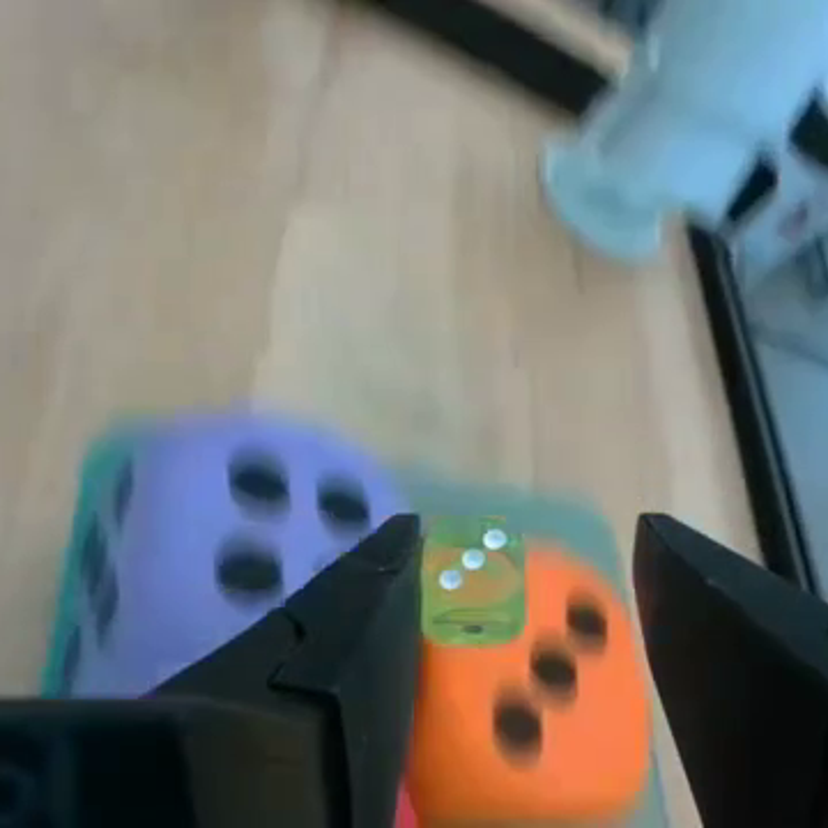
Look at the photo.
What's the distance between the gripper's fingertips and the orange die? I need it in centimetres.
11.4 centimetres

